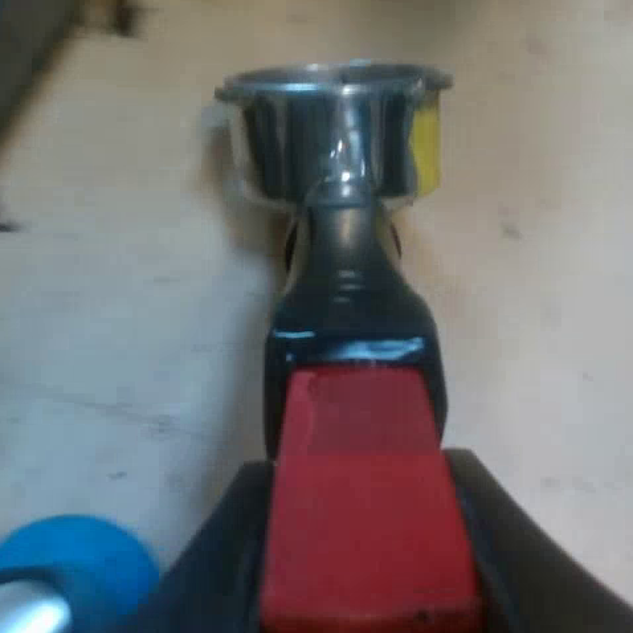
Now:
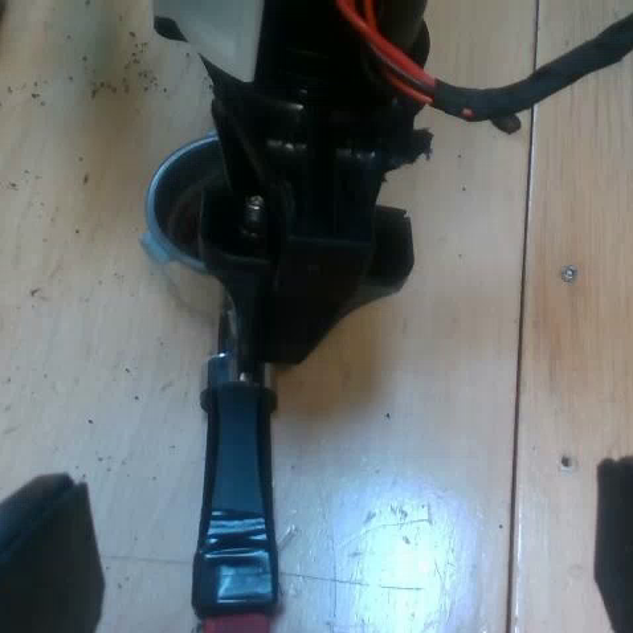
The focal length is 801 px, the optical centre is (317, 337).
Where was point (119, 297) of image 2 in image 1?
hidden
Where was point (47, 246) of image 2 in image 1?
[219, 66]
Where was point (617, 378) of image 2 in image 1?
out of view
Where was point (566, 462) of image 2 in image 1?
out of view
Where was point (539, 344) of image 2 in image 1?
out of view
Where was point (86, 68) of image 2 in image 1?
out of view
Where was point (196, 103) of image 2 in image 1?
out of view
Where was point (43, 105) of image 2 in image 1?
out of view
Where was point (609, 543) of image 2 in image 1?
on the gripper
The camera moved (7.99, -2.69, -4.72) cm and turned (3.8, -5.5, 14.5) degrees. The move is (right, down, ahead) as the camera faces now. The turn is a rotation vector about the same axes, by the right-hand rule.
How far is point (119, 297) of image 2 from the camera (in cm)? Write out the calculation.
Match in image 1: hidden, so can't triangulate
Depth by eye ≈ 30.4 cm
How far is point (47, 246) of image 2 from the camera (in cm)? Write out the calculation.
Match in image 1: (219, 66)
Lens distortion: small
Without the rotation = (219, 66) rotated by (-3.8, 5.5, -14.5) degrees = (241, 148)
Disparity in x = 241 − 47 = 194 px
Pixels from centre = 241 − 317 = -76 px
Depth = (focal length × move right − pixels from centre × move ahead) ÷ disparity = (801 × 7.99 − (-76) × (-4.72)) ÷ 194 = (6399.99 − 358.72) ÷ 194 = 6041.27 ÷ 194 = 31.1 cm
